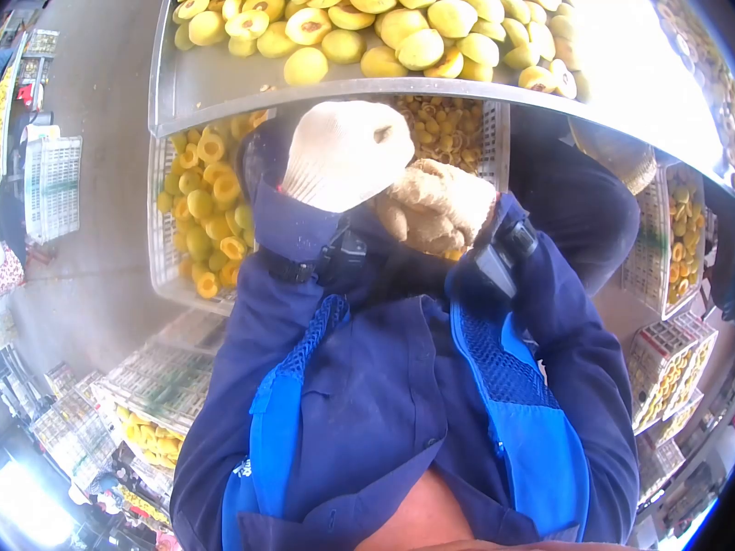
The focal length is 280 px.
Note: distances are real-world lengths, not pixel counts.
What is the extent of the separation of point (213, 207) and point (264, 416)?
555mm

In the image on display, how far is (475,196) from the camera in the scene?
26.9 centimetres

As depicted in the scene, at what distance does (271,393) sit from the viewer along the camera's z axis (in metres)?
0.219

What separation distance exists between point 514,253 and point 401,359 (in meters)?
0.171

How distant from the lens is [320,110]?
0.208 metres

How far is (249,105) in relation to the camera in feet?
1.008

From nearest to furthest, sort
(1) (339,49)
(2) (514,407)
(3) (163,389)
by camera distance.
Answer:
1. (2) (514,407)
2. (1) (339,49)
3. (3) (163,389)

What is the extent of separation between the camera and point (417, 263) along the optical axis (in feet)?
1.320

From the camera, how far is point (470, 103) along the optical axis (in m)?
0.541

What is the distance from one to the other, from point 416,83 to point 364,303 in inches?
11.80

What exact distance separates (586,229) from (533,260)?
0.447ft

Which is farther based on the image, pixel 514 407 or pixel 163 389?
pixel 163 389

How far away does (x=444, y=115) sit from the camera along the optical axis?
55.2 cm

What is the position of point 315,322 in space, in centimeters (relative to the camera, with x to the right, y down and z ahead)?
(-6.1, 5.6, 32.7)

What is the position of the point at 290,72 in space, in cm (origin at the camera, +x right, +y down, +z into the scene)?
(-10.6, -29.5, 32.3)

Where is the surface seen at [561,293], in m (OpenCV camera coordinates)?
(0.221, 0.022, 0.267)

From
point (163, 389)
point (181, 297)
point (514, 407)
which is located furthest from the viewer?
point (181, 297)

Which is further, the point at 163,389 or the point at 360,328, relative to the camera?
the point at 163,389

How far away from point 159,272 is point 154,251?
2.50 inches

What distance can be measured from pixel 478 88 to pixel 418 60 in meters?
0.084

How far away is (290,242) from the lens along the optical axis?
0.766 feet

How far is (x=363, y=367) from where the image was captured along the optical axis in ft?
0.804
